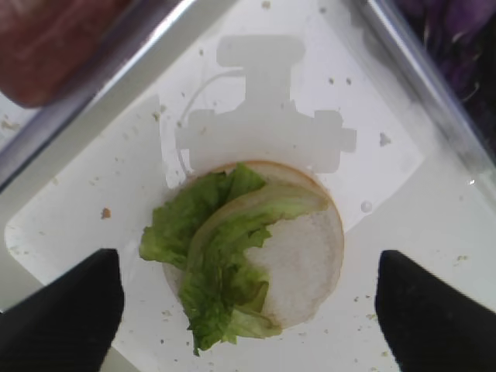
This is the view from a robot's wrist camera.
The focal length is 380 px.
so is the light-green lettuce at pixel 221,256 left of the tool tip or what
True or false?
true
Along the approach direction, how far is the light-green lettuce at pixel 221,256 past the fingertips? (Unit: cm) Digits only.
4.9
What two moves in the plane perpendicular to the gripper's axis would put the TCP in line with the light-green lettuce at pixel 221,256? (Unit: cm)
left by 1.3, then down by 2.5
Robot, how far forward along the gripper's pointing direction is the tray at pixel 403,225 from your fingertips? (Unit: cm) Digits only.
7.9
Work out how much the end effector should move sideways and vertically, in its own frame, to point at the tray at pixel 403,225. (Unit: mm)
right by 82, then down by 25
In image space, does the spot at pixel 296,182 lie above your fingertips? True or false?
true
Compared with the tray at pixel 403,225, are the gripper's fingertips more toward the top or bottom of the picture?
bottom
